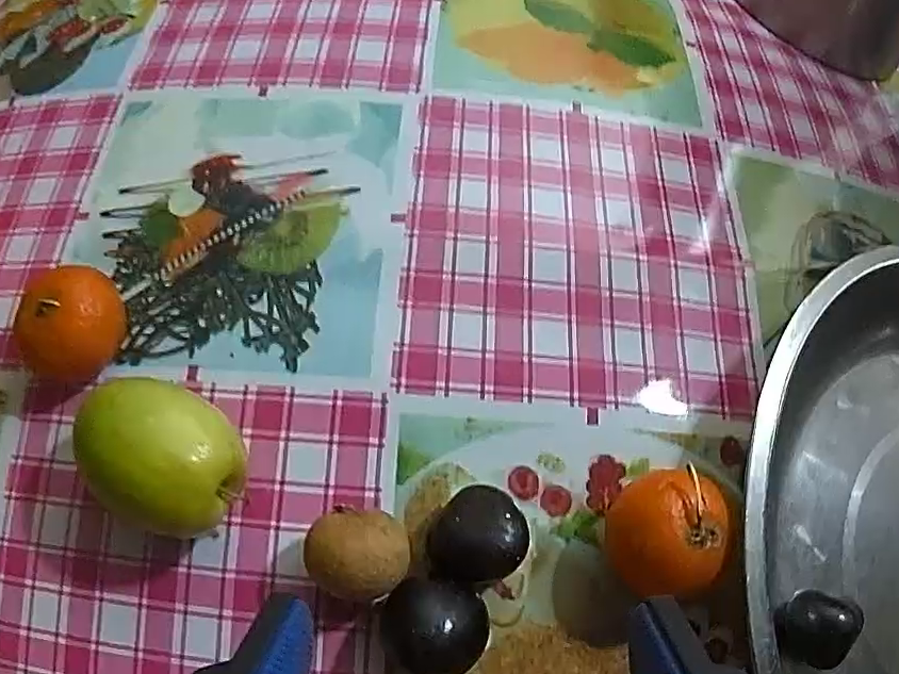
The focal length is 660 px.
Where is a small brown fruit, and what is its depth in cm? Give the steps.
Pixel: (355, 554)
Edge pixels: (318, 589), (393, 517)
Apparent size = √((393 - 318)² + (589 - 517)²) = 104 px
True size ≈ 2.7 cm
Distance from the camera = focal length × true size / apparent size = 660 × 2.7 / 104 = 17.1 cm
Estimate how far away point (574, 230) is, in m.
0.217
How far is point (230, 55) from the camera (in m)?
0.227
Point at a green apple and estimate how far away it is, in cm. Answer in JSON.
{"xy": [158, 456], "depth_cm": 14.7}
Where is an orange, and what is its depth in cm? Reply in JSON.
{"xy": [667, 532], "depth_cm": 16.0}
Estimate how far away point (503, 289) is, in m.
0.208
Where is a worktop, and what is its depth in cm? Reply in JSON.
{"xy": [560, 237], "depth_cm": 21.6}
